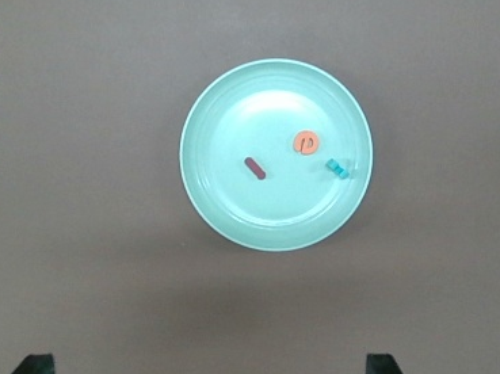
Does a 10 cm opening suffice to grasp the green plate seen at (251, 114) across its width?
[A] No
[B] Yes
[A]

